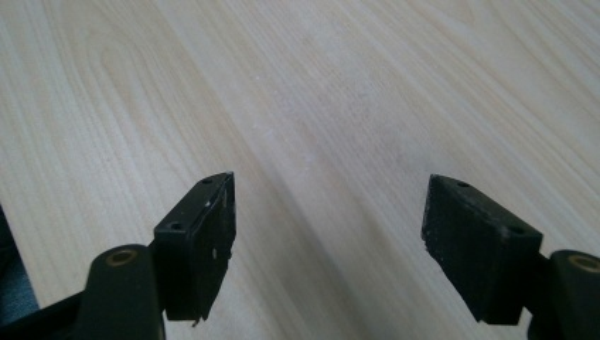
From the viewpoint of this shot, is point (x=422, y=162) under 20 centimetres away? Yes.
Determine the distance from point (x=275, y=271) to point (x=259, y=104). About 77 millimetres.
